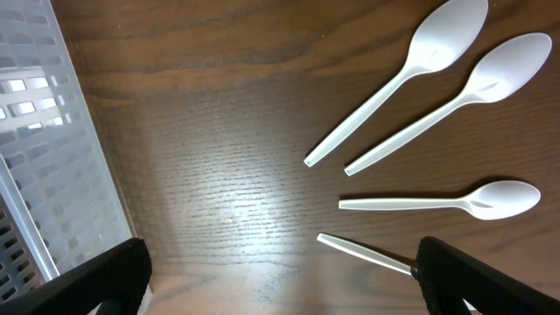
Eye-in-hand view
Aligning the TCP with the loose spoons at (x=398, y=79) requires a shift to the right.
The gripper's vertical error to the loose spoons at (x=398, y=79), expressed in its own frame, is four centimetres up.
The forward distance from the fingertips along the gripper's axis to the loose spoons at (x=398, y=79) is fourteen centimetres.
